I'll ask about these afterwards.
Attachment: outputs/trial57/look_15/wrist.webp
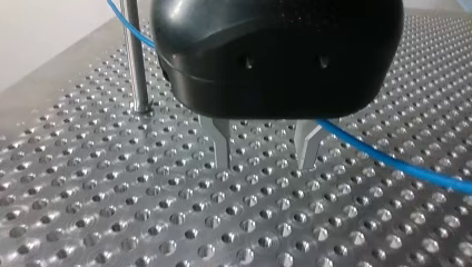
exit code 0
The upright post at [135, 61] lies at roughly 265mm from the camera.
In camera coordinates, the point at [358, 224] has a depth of 197mm.
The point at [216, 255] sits 174mm from the camera.
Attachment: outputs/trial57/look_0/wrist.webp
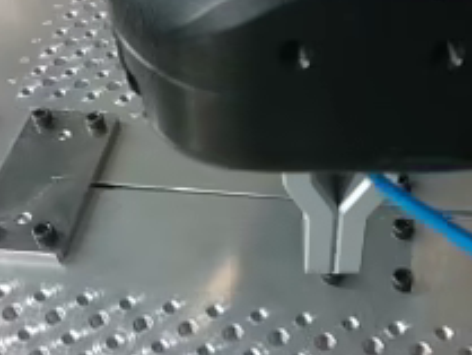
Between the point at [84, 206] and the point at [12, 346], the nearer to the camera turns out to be the point at [12, 346].
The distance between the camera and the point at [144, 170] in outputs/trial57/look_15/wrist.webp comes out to 226mm.
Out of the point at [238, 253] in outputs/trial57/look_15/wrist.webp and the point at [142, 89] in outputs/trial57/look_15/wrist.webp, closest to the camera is the point at [238, 253] in outputs/trial57/look_15/wrist.webp.
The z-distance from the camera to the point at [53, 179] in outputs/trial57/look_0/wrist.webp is 363mm.
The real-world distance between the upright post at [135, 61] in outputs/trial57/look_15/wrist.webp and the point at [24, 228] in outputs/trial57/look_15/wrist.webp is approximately 142mm.
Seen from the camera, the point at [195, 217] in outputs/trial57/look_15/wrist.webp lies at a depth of 194mm.
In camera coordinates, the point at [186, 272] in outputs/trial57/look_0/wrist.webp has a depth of 319mm.
